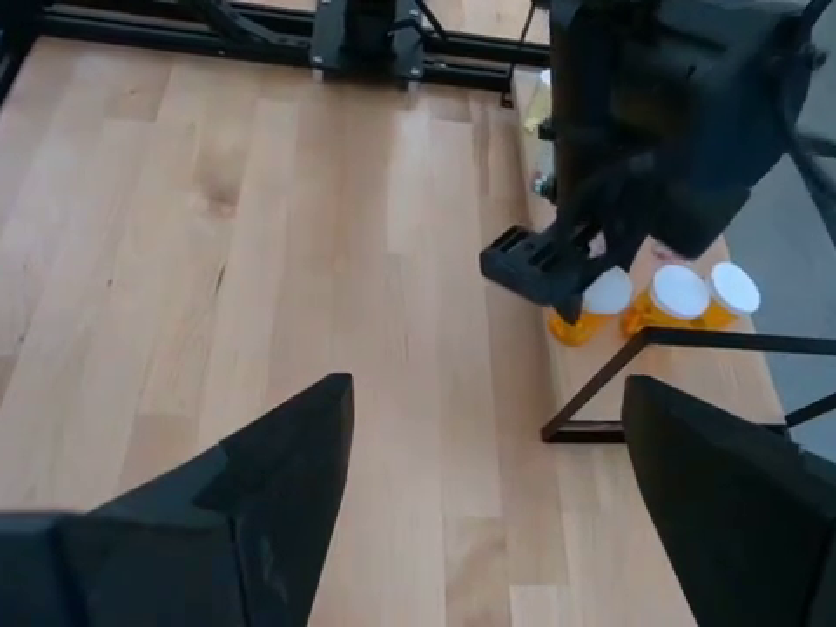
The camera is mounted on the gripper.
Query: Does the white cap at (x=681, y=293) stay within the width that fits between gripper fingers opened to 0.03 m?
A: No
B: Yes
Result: A
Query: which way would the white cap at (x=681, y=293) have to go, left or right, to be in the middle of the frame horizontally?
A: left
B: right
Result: A
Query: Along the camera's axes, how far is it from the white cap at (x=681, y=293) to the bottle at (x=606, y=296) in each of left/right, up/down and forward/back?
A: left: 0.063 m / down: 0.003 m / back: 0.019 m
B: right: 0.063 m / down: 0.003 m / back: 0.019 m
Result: A
